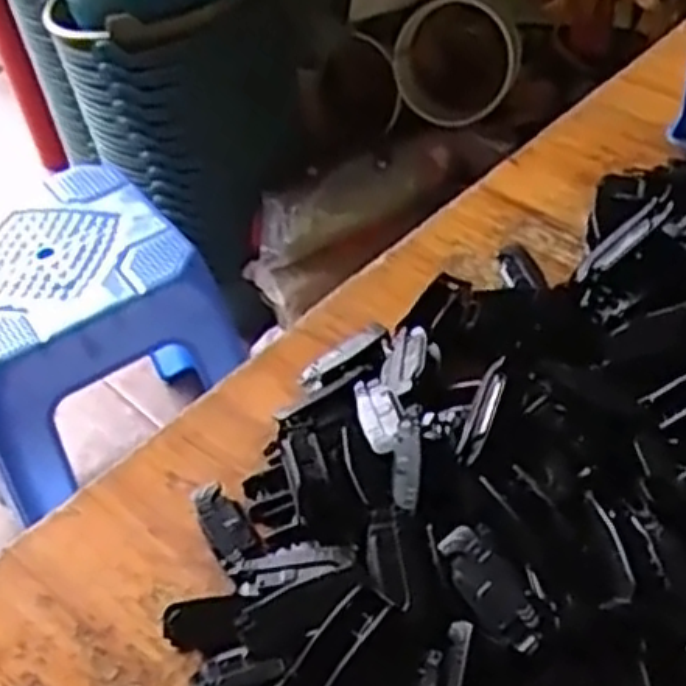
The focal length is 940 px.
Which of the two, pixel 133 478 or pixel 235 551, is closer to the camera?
pixel 235 551

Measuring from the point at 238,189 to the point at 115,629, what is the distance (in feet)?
3.605

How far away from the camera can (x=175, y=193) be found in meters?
1.325

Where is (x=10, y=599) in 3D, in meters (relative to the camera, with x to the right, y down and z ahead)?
(-0.132, 0.102, 0.367)

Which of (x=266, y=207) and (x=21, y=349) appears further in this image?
(x=266, y=207)

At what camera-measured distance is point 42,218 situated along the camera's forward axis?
3.555 ft

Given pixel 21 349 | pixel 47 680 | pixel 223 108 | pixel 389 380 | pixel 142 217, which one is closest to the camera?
pixel 47 680

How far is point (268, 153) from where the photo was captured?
4.668 feet

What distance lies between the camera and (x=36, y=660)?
349mm

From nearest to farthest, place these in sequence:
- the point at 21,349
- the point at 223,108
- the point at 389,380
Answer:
1. the point at 389,380
2. the point at 21,349
3. the point at 223,108

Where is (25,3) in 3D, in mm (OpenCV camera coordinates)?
(-484, -514, 1497)

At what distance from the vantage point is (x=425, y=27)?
1.411 m

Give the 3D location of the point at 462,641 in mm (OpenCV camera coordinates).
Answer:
(39, 97, 298)

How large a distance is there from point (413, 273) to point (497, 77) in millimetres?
1050

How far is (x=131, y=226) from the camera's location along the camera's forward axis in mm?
1047

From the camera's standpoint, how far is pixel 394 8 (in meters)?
1.373

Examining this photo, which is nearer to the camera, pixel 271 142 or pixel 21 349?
pixel 21 349

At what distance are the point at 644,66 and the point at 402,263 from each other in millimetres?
225

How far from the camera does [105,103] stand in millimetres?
1292

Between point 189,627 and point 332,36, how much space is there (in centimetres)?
121.7

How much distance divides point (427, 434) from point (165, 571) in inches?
4.69

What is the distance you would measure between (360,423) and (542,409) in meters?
0.073

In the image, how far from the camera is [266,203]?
1339 millimetres
